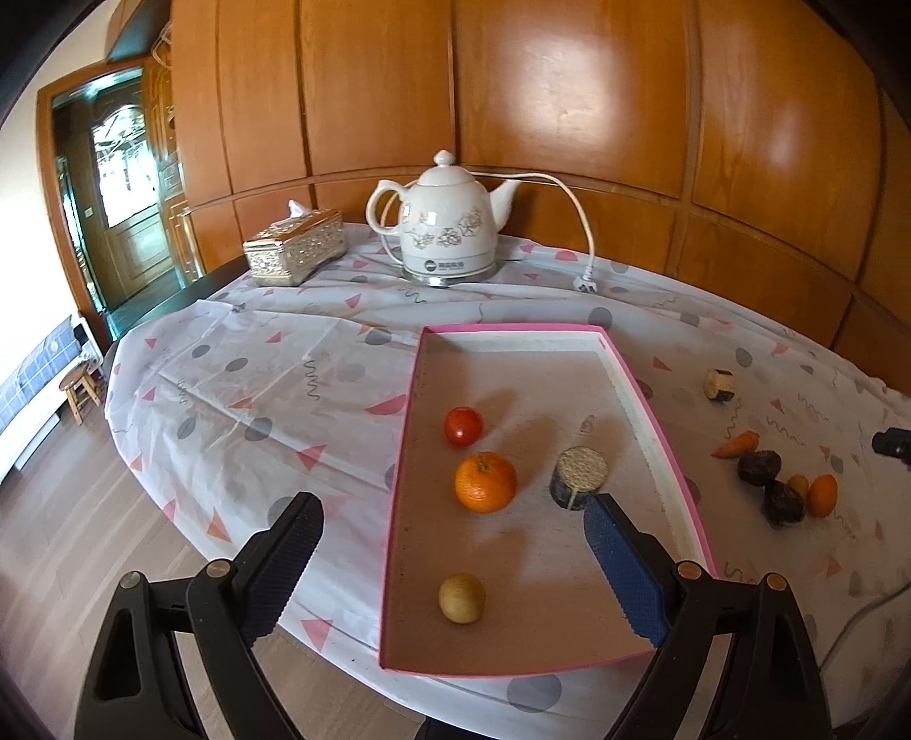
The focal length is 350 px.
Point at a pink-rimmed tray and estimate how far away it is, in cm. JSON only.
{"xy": [638, 398], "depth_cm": 26.1}
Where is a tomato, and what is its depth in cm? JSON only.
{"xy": [463, 426], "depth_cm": 25.4}
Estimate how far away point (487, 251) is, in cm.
48.7
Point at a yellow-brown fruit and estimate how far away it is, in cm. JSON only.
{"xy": [463, 596], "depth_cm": 15.7}
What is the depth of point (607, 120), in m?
0.37
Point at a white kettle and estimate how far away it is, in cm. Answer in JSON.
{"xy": [442, 228], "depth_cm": 44.1}
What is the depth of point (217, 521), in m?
0.23
